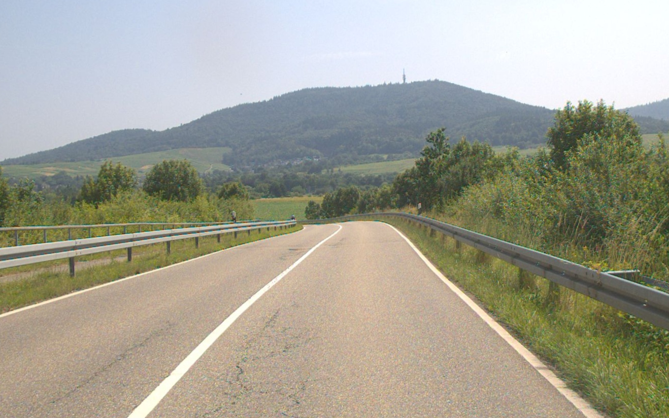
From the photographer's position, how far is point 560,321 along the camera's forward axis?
25.6ft

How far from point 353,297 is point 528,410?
6282mm

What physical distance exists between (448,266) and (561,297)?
232 inches

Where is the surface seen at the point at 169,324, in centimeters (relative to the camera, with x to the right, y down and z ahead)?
(-189, 126, 947)

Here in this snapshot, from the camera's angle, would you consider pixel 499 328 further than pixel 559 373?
Yes

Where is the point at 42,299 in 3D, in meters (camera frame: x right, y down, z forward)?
(-4.35, 1.28, 12.39)

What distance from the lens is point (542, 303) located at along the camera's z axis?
9.52 m

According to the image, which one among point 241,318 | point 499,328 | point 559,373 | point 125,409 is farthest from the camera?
point 241,318

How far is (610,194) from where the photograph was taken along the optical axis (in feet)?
55.2

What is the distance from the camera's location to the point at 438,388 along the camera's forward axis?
629 centimetres

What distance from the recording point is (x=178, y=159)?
200 ft

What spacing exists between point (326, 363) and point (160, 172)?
54.1 meters

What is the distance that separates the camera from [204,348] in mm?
8004

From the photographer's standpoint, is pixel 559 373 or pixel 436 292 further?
pixel 436 292

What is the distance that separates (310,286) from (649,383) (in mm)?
8343

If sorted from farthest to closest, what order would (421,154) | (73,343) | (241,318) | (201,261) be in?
(421,154), (201,261), (241,318), (73,343)

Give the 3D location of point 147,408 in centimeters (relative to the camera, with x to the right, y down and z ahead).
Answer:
(-131, 133, 580)

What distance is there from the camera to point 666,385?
5.40 metres

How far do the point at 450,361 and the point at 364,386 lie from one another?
4.03 feet

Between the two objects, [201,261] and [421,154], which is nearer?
[201,261]

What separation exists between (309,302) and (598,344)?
5.26 metres

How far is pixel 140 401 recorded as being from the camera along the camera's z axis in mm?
5869

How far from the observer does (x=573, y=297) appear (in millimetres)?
10245
